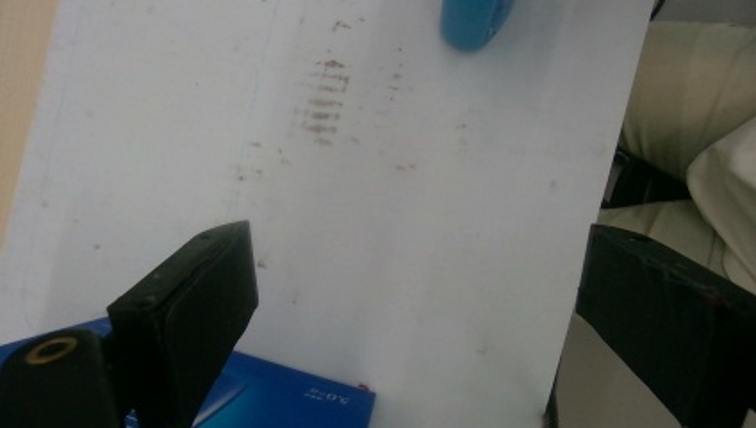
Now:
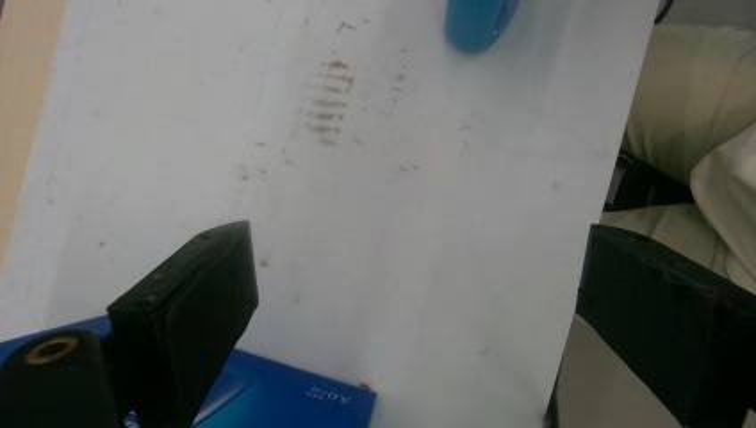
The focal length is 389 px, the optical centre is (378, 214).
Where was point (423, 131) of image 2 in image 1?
[420, 129]
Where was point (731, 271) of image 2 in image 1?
[730, 270]
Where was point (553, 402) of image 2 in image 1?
[552, 401]
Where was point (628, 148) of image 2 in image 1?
[624, 146]
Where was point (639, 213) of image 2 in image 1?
[636, 209]
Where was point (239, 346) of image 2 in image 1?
[238, 348]
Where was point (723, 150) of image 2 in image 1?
[719, 147]
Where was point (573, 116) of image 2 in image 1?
[570, 114]
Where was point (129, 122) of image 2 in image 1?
[123, 123]
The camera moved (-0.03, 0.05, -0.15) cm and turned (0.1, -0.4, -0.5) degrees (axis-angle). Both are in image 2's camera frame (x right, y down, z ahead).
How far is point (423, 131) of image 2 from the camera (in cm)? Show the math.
Same point in image 1: (420, 129)
Lens distortion: small
Corrected for the turn = (420, 129) rotated by (-0.1, 0.4, 0.5) degrees = (423, 130)
Disparity in y = 130 − 131 = -1 px, too small to triangulate
Depth ≈ 32.0 cm
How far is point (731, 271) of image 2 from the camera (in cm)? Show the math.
Same point in image 1: (730, 270)
Lens distortion: small
Corrected for the turn = (730, 270) rotated by (-0.1, 0.4, 0.5) degrees = (735, 274)
Disparity in x = 735 − 731 = 4 px, too small to triangulate
Depth ≈ 37.8 cm
